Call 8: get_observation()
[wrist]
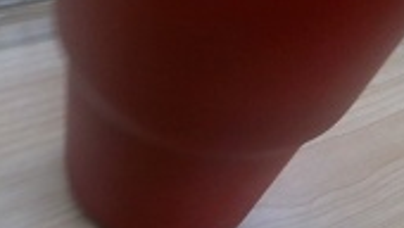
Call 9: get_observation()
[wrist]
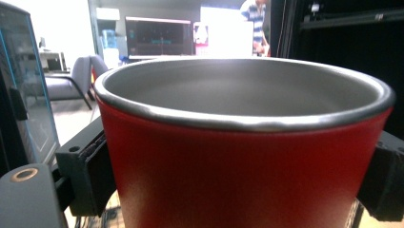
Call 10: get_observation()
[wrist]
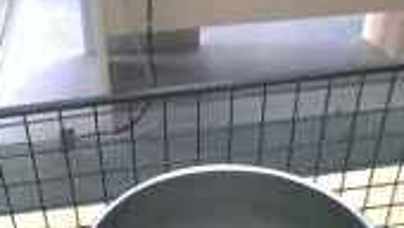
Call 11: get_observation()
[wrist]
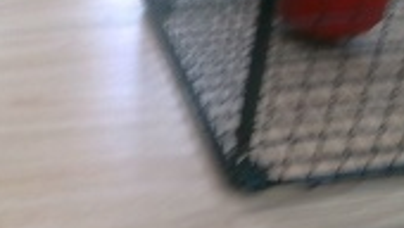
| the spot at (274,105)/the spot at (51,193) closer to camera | The spot at (51,193). |
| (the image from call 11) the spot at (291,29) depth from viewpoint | 33.9 centimeters. |
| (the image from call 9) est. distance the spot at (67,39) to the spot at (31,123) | 295.5 centimeters. |
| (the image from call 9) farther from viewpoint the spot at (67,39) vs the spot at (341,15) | The spot at (67,39). |
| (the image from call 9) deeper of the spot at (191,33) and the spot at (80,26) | The spot at (80,26). |
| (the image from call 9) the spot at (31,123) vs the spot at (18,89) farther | The spot at (31,123). |
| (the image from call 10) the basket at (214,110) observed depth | 160.1 centimeters. |
